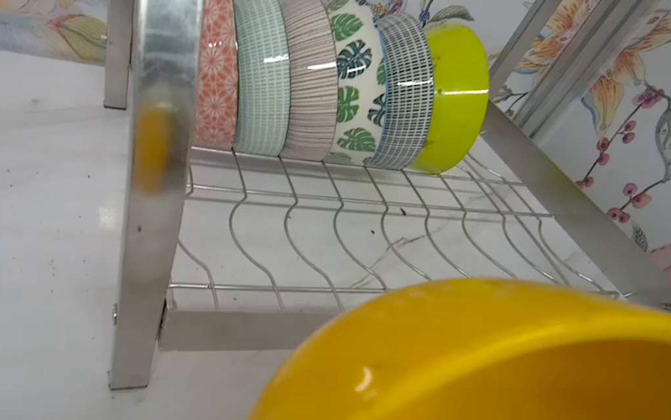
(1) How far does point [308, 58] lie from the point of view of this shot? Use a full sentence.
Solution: Point [308, 58] sits 30.6 cm from the camera.
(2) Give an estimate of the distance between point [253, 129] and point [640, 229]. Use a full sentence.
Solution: Point [253, 129] and point [640, 229] are 52.5 cm apart.
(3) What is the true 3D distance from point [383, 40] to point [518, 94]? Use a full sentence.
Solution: The distance from point [383, 40] to point [518, 94] is 43.8 cm.
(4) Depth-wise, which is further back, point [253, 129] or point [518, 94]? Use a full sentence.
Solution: In terms of distance to the camera, between point [253, 129] and point [518, 94] the larger belongs to point [518, 94].
